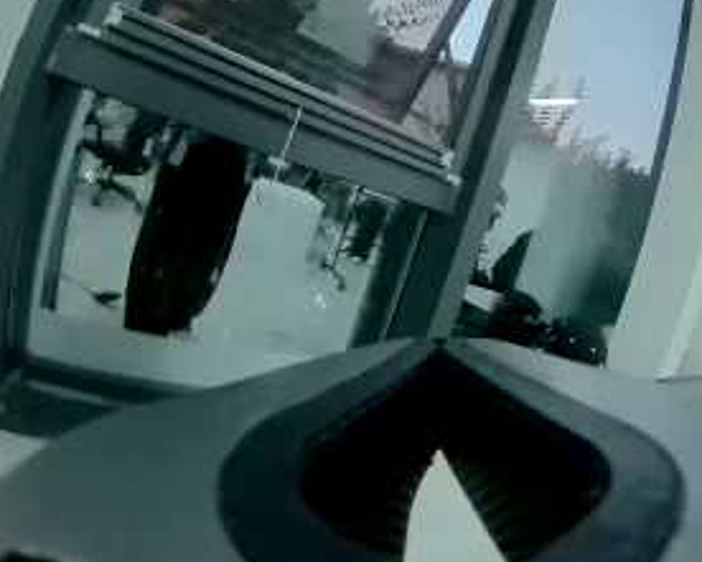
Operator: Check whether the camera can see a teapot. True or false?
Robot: false
Operator: camera to the spot at pixel 265,349 distance pls
Answer in centimetres. Round it.
Robot: 92 centimetres
Operator: What is the depth value of the spot at pixel 184,237? Answer in centimetres. Round it.
Robot: 75 centimetres
Operator: Checking: how far is the bar at 283,115 from my camera right now? Answer in centimetres. Round it.
Robot: 58 centimetres
